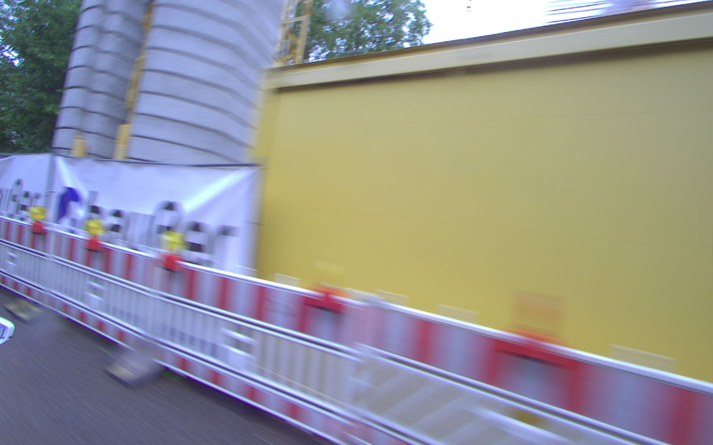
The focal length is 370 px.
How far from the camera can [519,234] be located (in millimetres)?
2233

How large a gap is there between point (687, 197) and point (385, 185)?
5.58 ft

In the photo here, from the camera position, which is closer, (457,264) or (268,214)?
(457,264)

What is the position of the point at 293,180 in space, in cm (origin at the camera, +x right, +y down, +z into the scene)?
(-56, -43, 317)

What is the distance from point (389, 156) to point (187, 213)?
1938 millimetres

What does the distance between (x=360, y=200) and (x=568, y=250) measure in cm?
143

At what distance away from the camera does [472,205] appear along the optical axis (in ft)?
7.85

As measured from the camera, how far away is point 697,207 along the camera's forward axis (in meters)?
1.83

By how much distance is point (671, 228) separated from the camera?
6.13 ft

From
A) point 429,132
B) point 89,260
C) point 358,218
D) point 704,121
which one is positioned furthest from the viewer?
point 89,260

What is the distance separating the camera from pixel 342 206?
115 inches

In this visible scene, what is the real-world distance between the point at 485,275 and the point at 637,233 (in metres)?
0.81

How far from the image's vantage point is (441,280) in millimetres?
2430

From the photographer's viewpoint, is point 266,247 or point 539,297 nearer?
point 539,297

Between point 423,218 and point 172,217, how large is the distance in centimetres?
235

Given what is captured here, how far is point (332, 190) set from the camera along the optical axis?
9.70ft

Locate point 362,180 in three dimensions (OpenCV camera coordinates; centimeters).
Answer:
(4, -39, 280)

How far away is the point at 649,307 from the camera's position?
1.87 metres

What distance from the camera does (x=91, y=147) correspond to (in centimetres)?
508

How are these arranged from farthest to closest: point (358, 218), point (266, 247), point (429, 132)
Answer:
point (266, 247) > point (358, 218) > point (429, 132)

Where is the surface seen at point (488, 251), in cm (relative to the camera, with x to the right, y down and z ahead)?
(82, 12, 231)

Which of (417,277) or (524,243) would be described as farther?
(417,277)

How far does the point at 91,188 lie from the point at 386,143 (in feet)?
11.9
